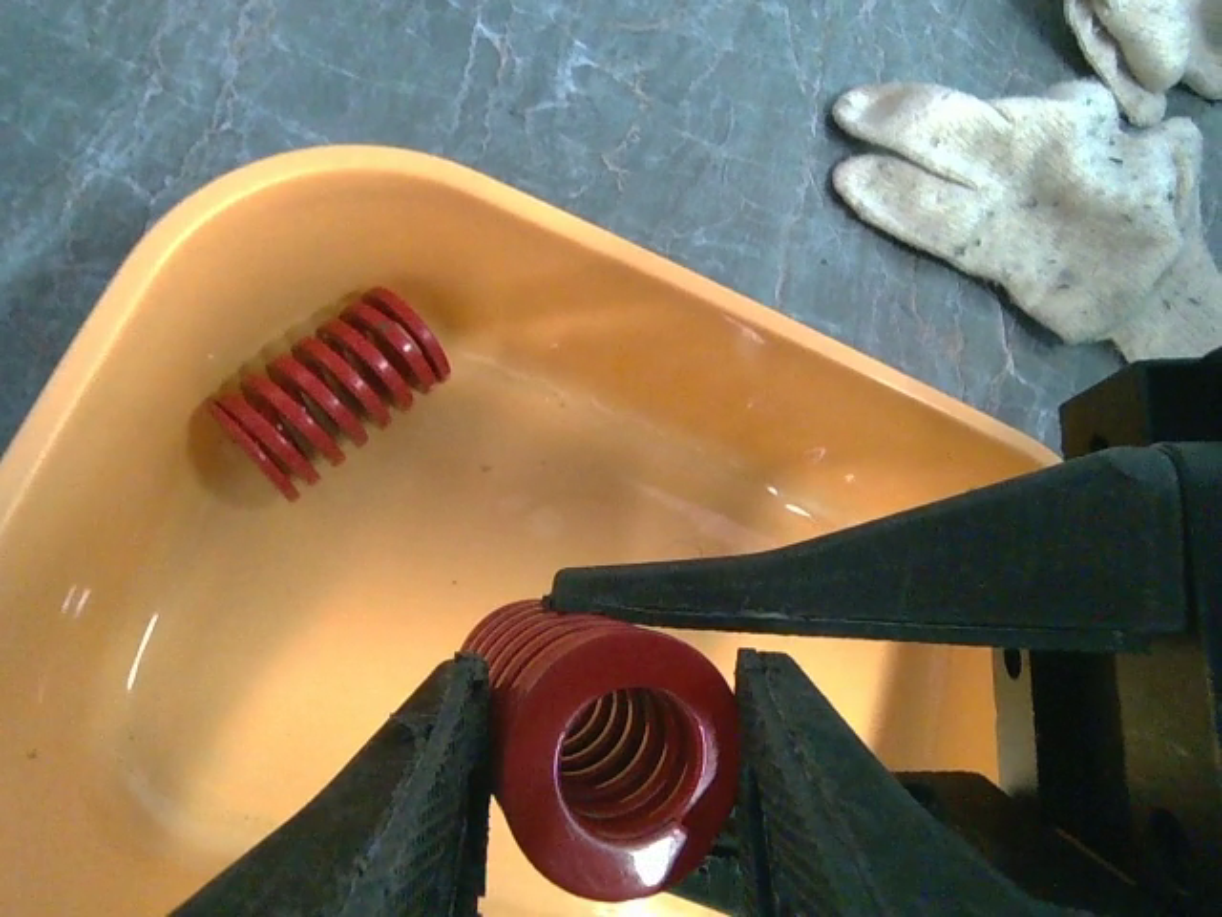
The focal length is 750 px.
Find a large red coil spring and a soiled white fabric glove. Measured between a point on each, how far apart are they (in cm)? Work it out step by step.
Large red coil spring: pixel (340, 377), depth ≈ 17.0 cm
Soiled white fabric glove: pixel (1045, 201), depth ≈ 27.6 cm
Difference across the image ≈ 23.7 cm
Depth difference = 27.6 - 17.0 = 10.6 cm
Straight-line distance = √(difference across the image² + depth difference²) = √(23.7² + 10.6²) = 26.0 cm
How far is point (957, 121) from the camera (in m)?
0.262
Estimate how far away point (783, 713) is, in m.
0.076
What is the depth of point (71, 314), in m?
0.185
